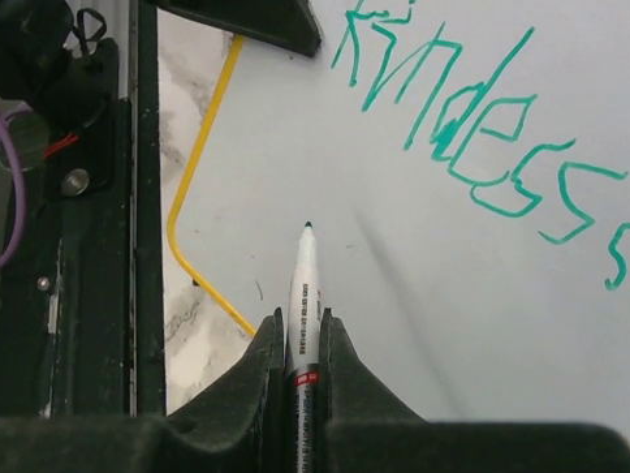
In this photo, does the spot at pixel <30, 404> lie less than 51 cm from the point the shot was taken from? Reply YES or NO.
YES.
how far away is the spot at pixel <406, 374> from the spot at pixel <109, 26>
535 mm.
